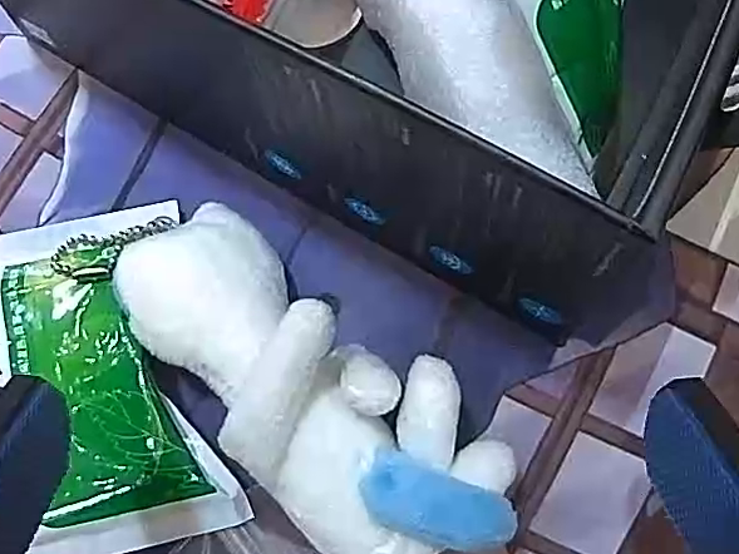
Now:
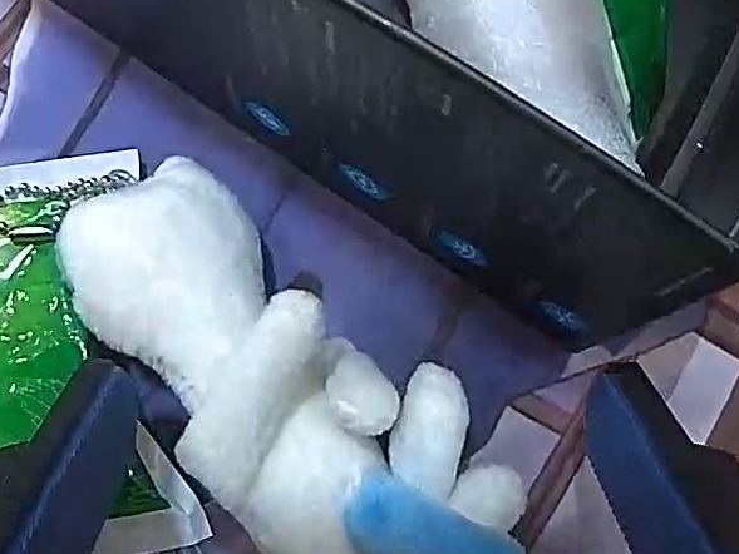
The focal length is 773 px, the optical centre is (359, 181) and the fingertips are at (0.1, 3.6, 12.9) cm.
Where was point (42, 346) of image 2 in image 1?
[105, 365]
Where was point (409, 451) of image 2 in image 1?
[411, 429]
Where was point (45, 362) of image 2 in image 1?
[108, 378]
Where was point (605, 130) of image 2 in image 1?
[558, 151]
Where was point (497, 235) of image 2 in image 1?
[477, 247]
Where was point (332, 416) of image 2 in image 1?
[345, 402]
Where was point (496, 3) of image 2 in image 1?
[460, 53]
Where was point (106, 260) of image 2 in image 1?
[155, 291]
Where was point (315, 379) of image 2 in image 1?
[330, 374]
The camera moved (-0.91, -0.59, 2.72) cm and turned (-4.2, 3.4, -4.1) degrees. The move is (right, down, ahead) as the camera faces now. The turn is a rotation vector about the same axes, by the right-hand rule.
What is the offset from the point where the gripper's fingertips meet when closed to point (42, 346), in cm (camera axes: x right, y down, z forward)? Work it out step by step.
In image 1: (105, 365)
Lens distortion: noticeable, but triangulation still works here
Without the rotation = (105, 365) rotated by (4.2, -3.4, 4.1) degrees = (46, 289)
Shift in y = 289 − 346 = -57 px
Pixels from centre = 289 − 181 = 108 px
Depth = (focal length × move down − pixels from centre × move ahead) ÷ shift = (773 × (-0.59) − 108 × 2.72) ÷ (-57) = (-456.07 − 293.76) ÷ (-57) = -749.83 ÷ (-57) = 13.2 cm
Right of the camera ≈ -5.9 cm
Down from the camera ≈ 3.1 cm
From the fingertips = (right, down, depth) − fingertips = (-5.9, 3.1, 13.2) − (0.1, 3.6, 12.9) = (-6.0, -0.5, 0.3) cm
Between the fingers? no
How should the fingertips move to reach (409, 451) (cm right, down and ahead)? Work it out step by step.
In image 1: (411, 429)
Lens distortion: small
Without the rotation = (411, 429) rotated by (4.2, -3.4, 4.1) degrees = (349, 369)
Shift in y = 369 − 451 = -82 px
Pixels from centre = 369 − 181 = 188 px
Depth = (focal length × move down − pixels from centre × move ahead) ÷ shift = (773 × (-0.59) − 188 × 2.72) ÷ (-82) = (-456.07 − 511.36) ÷ (-82) = -967.43 ÷ (-82) = 11.8 cm
Right of the camera ≈ 0.8 cm
Down from the camera ≈ 4.3 cm
From the fingertips = (right, down, depth) − fingertips = (0.8, 4.3, 11.8) − (0.1, 3.6, 12.9) = (0.7, 0.7, -1.1) cm
Between the fingers? yes
